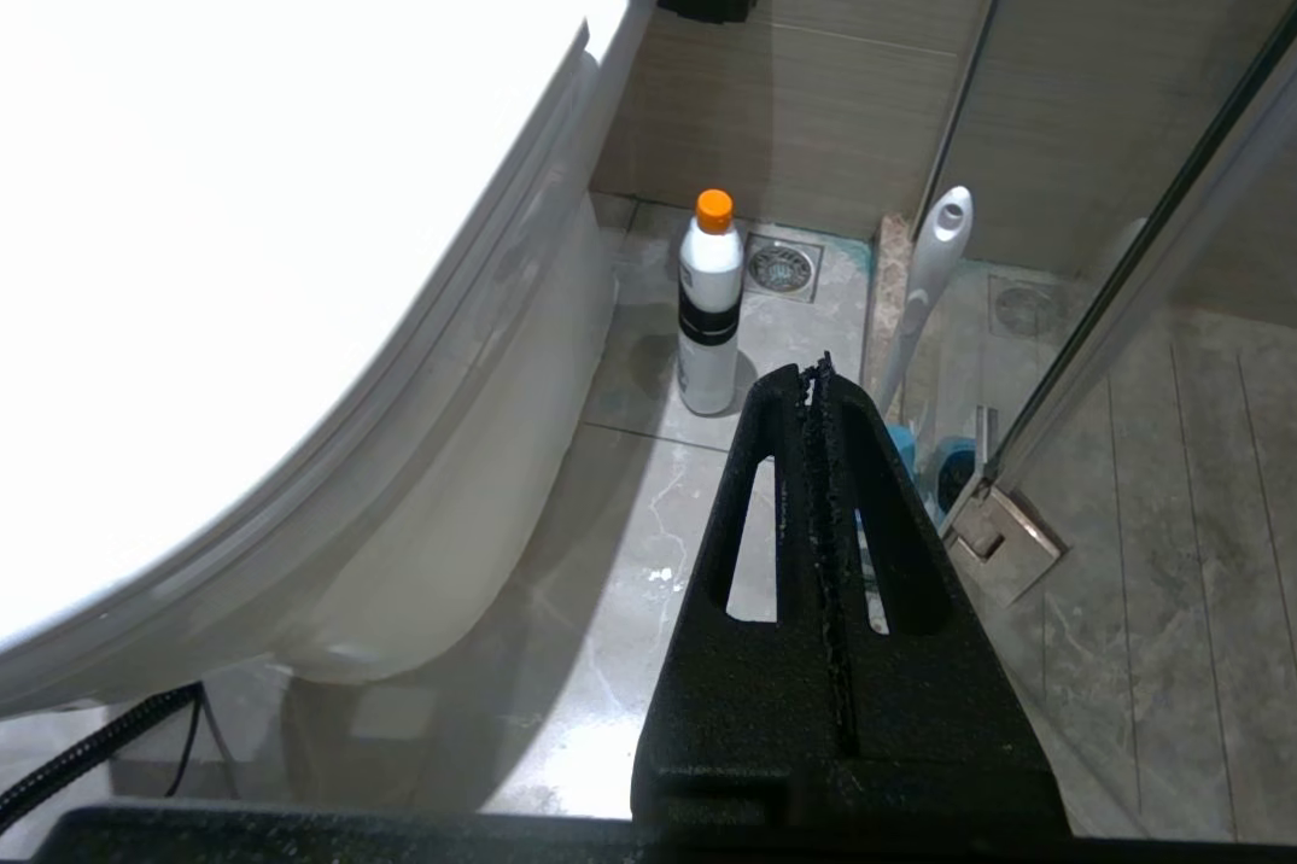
**Question:** Teleop here, how wide is the cleaner at pixel (711, 309) so I can set the jaws? Tell me briefly.
**Answer:** The cleaner at pixel (711, 309) has a width of 5.8 centimeters.

**Question:** I need to know which is nearer the camera, the metal hinge at pixel (998, 540) or the cleaner at pixel (711, 309). Answer in a sentence.
**Answer:** For the metal hinge at pixel (998, 540) versus the cleaner at pixel (711, 309), closer to the camera is the metal hinge.

**Question:** Please tell me the depth of the brush handle at pixel (927, 286) as seen from the camera. Answer in a sentence.
**Answer:** The estimated depth of the brush handle at pixel (927, 286) from the camera is 46.2 centimeters.

